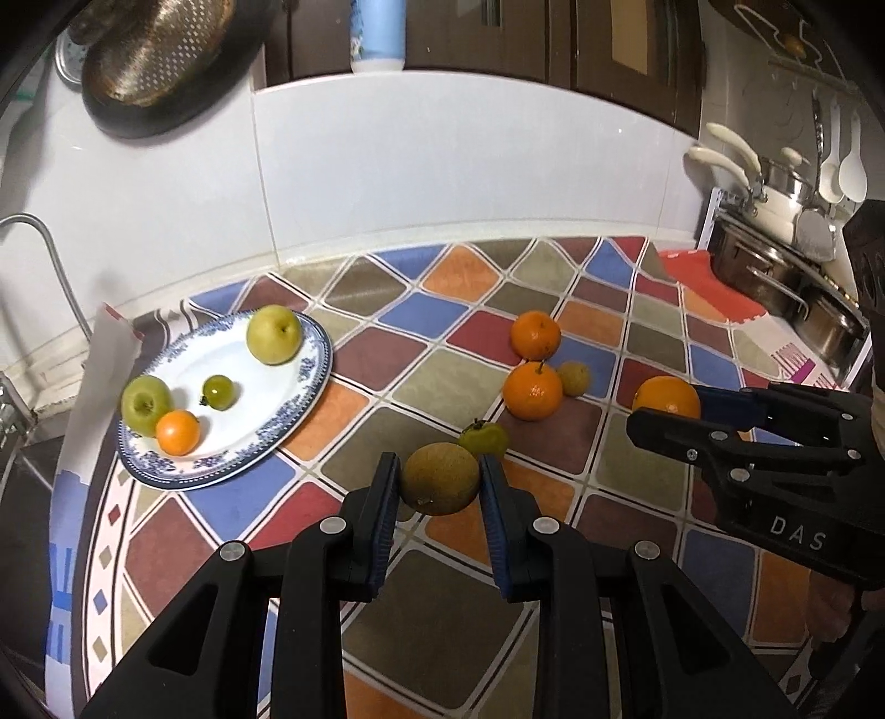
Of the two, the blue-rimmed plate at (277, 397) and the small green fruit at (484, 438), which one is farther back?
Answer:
the blue-rimmed plate
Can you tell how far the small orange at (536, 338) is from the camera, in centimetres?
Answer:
That's 26.0 cm.
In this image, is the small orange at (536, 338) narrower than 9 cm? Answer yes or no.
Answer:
Yes
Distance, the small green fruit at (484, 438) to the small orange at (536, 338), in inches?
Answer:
About 4.2 in apart.
